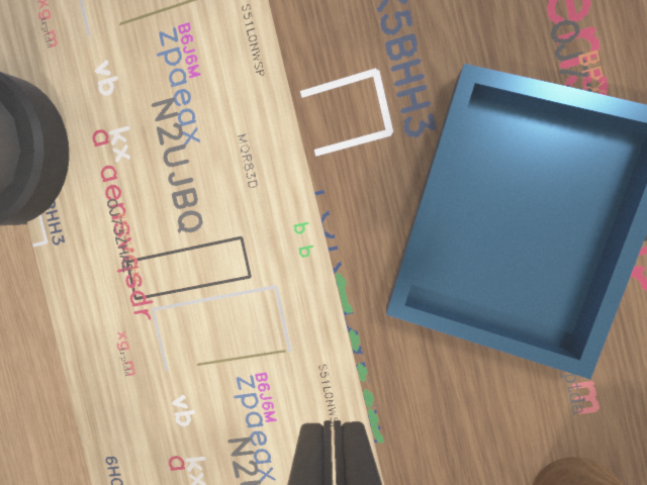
Q1. Please tell me the depth of point (518, 417) as seen from the camera. Roughly is fine. Tell me briefly.
A1. Point (518, 417) is at a depth of 20 cm.

Q2. distance from camera to point (480, 184)? Roughly is fine. Tell me briefly.
A2. In this image, the depth of point (480, 184) is roughly 20 cm.

Q3. I want to know how far the tray at (528, 219) is from the camera. Roughly is fine. Tell me briefly.
A3. The camera sees the tray at (528, 219) at a depth of 19 cm.

Q4. Estimate the distance that separates point (518, 417) and the tray at (528, 219). Roughly is fine. Tell me briefly.
A4. The Euclidean distance from point (518, 417) to the tray at (528, 219) measures 10 cm.

Q5. Work out whether point (447, 312) or point (88, 263) is the more distant one. Tell me briefly.
A5. Between point (447, 312) and point (88, 263), the object deeper in the scene is point (88, 263).

